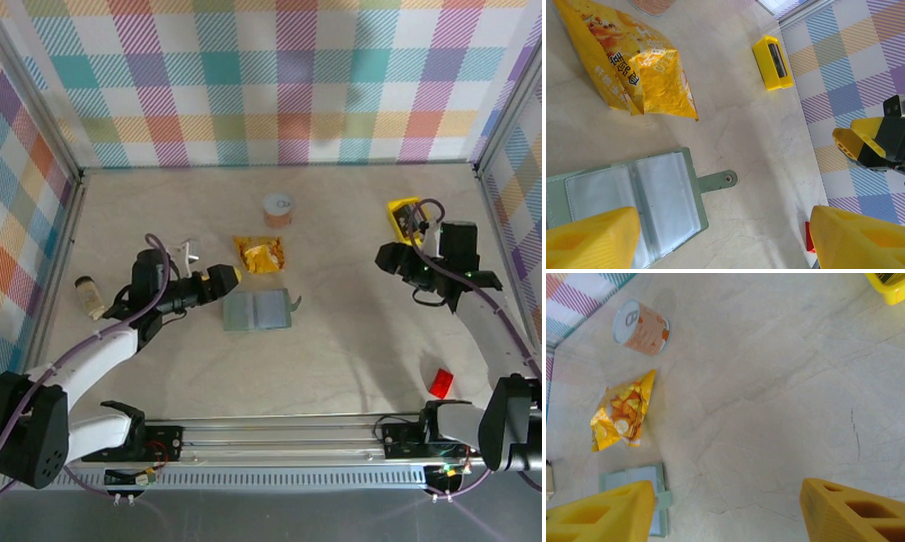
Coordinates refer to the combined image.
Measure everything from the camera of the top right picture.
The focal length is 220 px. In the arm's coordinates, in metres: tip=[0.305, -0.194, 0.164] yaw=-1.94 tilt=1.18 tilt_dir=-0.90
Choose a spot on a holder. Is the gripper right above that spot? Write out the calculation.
Holder: pixel (630, 196)
Where the gripper would land: (583, 231)
Gap right in the picture ~ 0.029 m
Gap up in the picture ~ 0.031 m
Picture right, in the arm's axes = (cos(yaw), sin(yaw)) = (cos(-1.94), sin(-1.94)) = (-0.361, -0.933)
Picture up, in the arm's axes = (-sin(yaw), cos(yaw)) = (0.933, -0.361)
Move = gap right * picture right + gap up * picture up = 0.029 * (-0.361, -0.933) + 0.031 * (0.933, -0.361) = (0.018, -0.038) m
Target = tip + move = (0.305, -0.194) + (0.018, -0.038) = (0.323, -0.232) m
Length of the move = sqrt(0.018**2 + (-0.038)**2) = 0.042 m
Lined up (within 0.02 m)? 0.042 >= 0.02, so no
